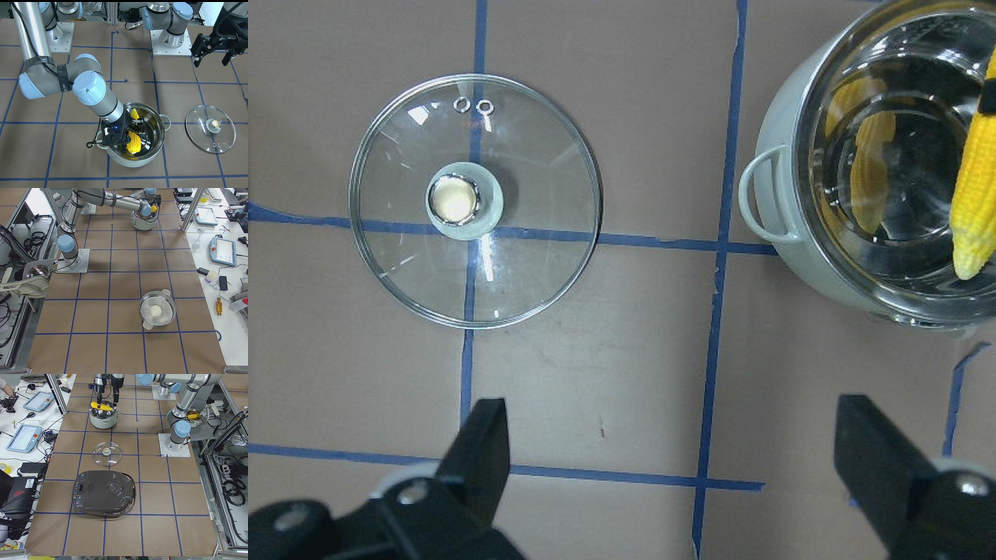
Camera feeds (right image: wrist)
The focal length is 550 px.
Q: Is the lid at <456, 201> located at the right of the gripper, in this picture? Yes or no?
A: No.
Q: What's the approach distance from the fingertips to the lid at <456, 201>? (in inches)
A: Around 12.0 inches.
